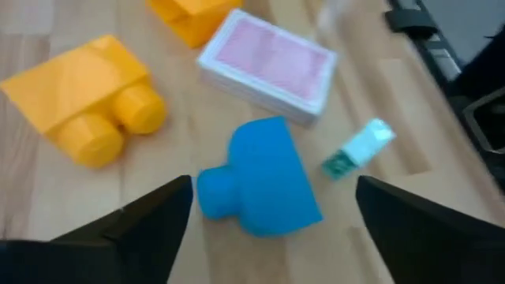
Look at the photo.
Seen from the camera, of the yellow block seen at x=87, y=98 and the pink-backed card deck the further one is the pink-backed card deck.
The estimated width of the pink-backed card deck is 9.2cm.
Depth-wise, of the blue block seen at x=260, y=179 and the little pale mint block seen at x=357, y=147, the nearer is the blue block.
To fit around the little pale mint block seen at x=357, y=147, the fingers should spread 1.7cm.
